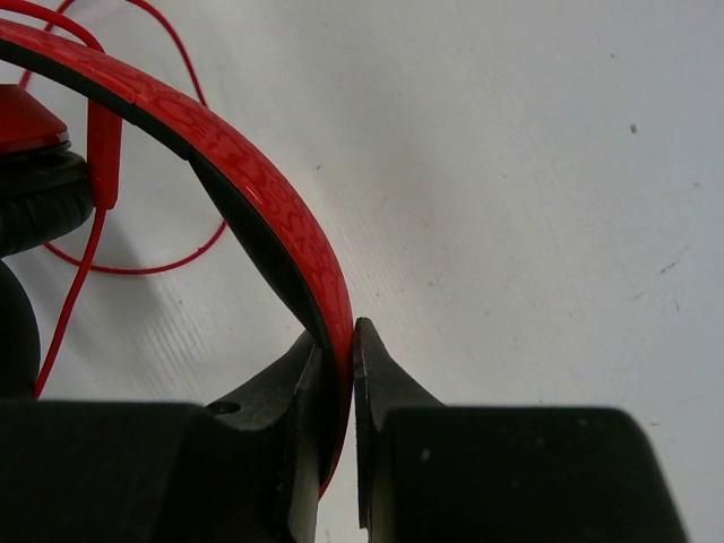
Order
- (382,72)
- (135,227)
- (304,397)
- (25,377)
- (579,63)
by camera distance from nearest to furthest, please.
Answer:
(304,397) → (25,377) → (135,227) → (382,72) → (579,63)

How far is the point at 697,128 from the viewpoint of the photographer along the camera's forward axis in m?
0.345

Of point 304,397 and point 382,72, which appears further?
point 382,72

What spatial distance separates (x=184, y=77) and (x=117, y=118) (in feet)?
0.507

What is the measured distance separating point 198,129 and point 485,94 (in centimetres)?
25.4

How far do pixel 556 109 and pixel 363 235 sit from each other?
0.170m

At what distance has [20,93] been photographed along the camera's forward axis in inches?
4.75

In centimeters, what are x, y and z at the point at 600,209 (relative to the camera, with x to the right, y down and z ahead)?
(17.9, -5.2, 33.2)

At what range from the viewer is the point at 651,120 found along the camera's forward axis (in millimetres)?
335

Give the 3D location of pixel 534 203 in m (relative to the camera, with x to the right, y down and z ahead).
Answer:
(0.124, -0.054, 0.319)

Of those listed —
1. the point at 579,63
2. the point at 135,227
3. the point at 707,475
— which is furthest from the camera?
the point at 707,475

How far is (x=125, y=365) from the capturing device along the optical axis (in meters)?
0.267

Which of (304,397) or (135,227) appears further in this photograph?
(135,227)

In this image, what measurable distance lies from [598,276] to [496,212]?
0.100m

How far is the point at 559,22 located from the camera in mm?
313

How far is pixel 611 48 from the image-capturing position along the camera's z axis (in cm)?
32.4

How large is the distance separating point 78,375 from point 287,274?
225 mm

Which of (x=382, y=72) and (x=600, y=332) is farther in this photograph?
(x=600, y=332)

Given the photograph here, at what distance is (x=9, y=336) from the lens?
0.164 metres

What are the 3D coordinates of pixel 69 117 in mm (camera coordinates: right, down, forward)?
(-167, -92, 250)

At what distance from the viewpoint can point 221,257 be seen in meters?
0.275

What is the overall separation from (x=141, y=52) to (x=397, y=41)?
0.158 m

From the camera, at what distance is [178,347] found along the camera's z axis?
10.76 inches
